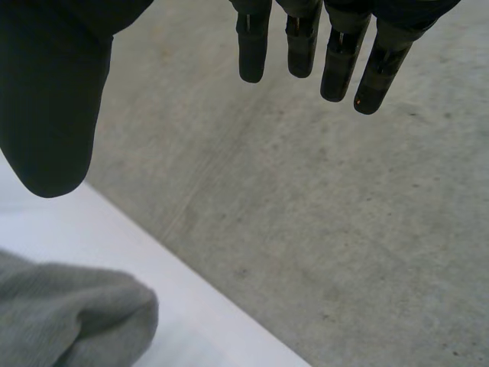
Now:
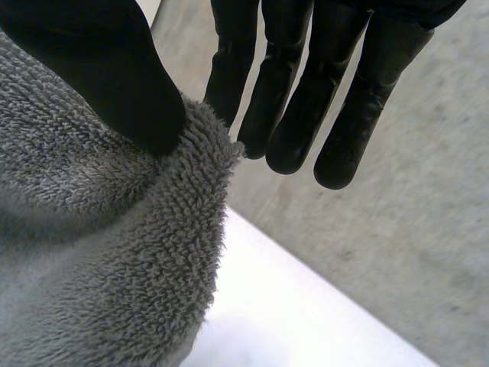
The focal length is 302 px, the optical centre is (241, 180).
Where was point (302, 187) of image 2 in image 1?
[207, 209]
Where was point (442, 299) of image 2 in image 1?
[317, 310]
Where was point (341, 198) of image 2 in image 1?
[241, 222]
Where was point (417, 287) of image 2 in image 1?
[298, 301]
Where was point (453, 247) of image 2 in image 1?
[327, 266]
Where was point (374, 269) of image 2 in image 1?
[266, 285]
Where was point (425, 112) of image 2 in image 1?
[312, 153]
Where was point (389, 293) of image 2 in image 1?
[276, 306]
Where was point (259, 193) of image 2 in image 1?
[167, 212]
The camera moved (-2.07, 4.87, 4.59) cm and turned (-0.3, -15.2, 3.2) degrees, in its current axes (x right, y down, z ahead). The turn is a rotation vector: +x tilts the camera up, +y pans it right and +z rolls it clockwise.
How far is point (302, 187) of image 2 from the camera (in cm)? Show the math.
Same point in image 1: (207, 209)
Lens distortion: small
Without the rotation = (207, 209) rotated by (0.3, 15.2, -3.2) degrees = (289, 207)
Disparity in y = 207 - 187 = 20 px
Pixels from centre = 207 - 180 = 27 px
Depth = (focal length · move down - pixels from centre · move ahead) / disparity = (302 · 4.87 - 27 · 4.59) / 20 = (1470.74 - 123.93) / 20 = 1346.81 / 20 = 67.3 cm
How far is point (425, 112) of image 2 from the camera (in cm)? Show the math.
Same point in image 1: (312, 153)
Lens distortion: small
Without the rotation = (312, 153) rotated by (0.3, 15.2, -3.2) degrees = (403, 142)
Disparity in y = 142 - 112 = 30 px
Pixels from centre = 142 - 180 = -38 px
Depth = (focal length · move down - pixels from centre · move ahead) / disparity = (302 · 4.87 - (-38) · 4.59) / 30 = (1470.74 - (-174.42)) / 30 = 1645.16 / 30 = 54.8 cm
